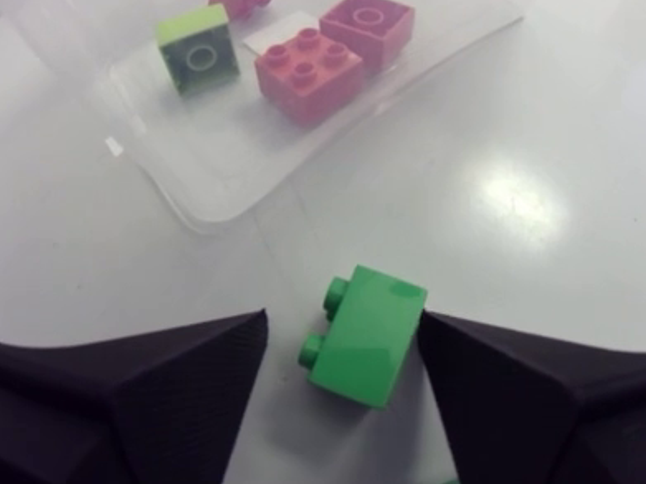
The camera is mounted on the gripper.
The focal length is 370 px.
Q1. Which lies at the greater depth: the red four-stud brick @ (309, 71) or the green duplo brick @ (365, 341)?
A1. the red four-stud brick

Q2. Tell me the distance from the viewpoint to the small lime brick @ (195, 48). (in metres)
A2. 0.137 m

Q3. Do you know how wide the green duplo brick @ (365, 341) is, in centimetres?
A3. 2.0 cm

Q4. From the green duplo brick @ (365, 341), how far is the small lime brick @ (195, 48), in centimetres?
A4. 13.1 cm

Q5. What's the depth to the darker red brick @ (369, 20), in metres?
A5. 0.146 m

